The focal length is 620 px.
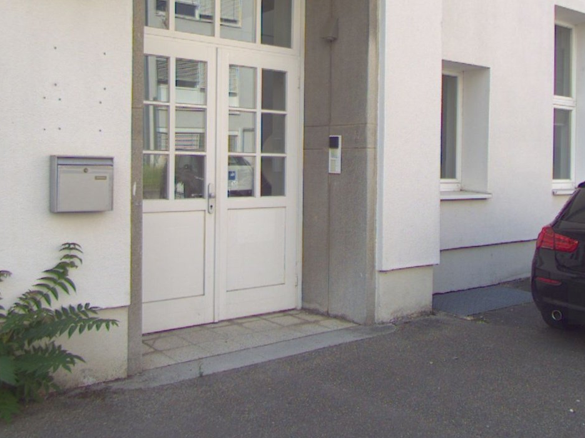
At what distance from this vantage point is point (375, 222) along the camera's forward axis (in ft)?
18.0

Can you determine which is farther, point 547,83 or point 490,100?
point 547,83

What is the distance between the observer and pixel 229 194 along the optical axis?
5465mm

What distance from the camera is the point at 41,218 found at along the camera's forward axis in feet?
11.7

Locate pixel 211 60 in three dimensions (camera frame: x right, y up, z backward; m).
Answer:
(-0.70, 1.31, -5.20)

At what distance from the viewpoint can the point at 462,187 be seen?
25.0 ft

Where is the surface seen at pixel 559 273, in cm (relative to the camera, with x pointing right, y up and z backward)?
(213, -41, -513)

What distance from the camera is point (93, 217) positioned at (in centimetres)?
377

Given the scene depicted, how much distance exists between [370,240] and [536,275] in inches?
53.5

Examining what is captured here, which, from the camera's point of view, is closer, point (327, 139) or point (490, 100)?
point (327, 139)

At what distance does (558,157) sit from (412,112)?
16.3 feet

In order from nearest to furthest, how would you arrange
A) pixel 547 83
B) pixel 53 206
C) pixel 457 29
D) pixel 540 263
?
pixel 53 206 → pixel 540 263 → pixel 457 29 → pixel 547 83

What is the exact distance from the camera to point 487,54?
23.9 feet

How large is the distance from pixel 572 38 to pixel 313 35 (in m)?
5.41

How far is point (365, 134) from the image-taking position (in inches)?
213

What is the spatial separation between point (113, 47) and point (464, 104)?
4972 mm

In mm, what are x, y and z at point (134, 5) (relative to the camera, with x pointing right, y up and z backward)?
(-1037, 1350, -3911)

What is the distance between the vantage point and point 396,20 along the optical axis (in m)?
5.45

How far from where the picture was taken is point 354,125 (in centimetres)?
539

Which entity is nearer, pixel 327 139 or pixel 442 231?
pixel 327 139

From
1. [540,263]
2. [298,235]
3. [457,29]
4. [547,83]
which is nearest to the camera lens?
[540,263]

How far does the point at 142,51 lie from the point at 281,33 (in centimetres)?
160

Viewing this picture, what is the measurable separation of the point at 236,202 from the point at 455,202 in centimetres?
285
